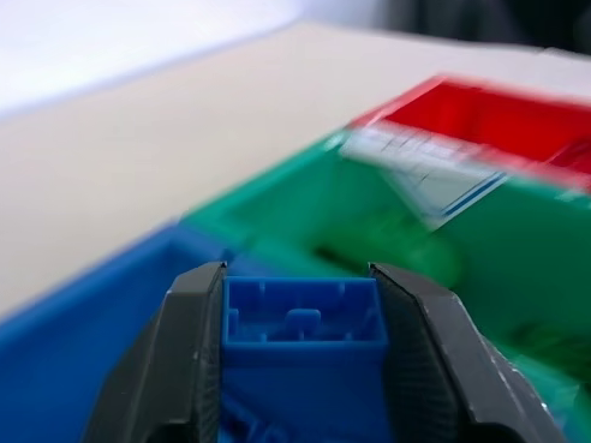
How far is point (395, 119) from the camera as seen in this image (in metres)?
0.326

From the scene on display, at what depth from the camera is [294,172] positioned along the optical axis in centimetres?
24.7

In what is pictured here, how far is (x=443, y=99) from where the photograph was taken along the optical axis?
0.363 m

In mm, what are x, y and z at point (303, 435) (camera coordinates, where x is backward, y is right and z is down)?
(-167, 3, 77)

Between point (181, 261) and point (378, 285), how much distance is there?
0.106 meters

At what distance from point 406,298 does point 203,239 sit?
0.117 metres

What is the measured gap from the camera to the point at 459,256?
0.246m

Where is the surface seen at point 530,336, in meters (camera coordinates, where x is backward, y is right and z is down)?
(-0.230, 0.112, 0.056)

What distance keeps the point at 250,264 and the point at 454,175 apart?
0.123m

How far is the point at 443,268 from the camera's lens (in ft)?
0.786

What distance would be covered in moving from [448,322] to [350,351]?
0.021 metres

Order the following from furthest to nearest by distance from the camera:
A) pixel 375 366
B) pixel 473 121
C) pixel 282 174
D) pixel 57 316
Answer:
pixel 473 121, pixel 282 174, pixel 57 316, pixel 375 366

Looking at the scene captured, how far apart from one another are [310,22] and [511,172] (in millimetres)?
702

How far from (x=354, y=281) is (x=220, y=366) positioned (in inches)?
1.20

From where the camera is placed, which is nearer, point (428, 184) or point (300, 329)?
point (300, 329)

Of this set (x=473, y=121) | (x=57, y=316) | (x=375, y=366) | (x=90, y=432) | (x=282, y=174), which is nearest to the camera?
(x=90, y=432)

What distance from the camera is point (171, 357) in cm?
6.4

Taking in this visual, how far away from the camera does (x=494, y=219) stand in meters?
0.231

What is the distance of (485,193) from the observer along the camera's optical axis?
23.2cm

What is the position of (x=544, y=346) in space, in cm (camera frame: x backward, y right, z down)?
(-22.4, 11.6, 5.9)

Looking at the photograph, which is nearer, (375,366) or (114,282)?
(375,366)

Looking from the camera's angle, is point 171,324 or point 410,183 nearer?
point 171,324

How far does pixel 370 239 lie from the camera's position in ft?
0.819
